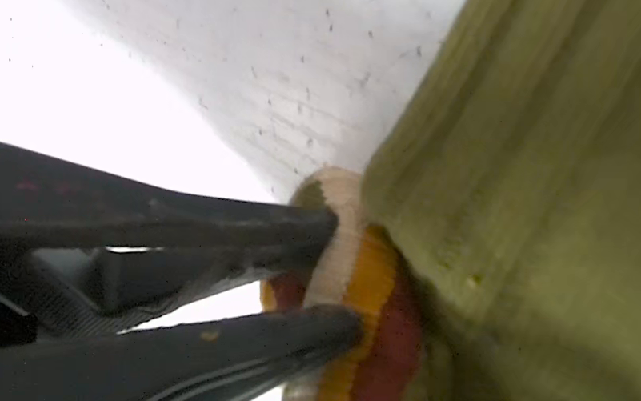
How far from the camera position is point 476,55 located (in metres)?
0.10

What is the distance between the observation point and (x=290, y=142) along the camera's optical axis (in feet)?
0.51

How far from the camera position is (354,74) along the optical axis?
0.13m

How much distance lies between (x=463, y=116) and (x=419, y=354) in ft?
0.15

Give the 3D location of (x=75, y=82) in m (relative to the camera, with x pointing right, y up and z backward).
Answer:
(-0.135, 0.062, -0.294)

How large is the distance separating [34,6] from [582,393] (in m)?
0.36

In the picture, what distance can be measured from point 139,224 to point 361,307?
0.05 m

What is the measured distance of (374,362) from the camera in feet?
0.35

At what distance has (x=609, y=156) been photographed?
8.2cm

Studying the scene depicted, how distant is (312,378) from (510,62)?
6.6 cm

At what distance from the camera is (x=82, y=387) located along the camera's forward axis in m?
0.08

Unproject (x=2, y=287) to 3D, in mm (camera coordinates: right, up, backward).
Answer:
(-65, -16, -110)

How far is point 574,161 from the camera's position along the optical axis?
8.6 centimetres

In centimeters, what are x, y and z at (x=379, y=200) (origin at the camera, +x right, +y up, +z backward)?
(1.3, 0.0, -11.5)

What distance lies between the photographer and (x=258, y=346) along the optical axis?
0.312 feet

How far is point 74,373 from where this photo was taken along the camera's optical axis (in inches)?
3.32
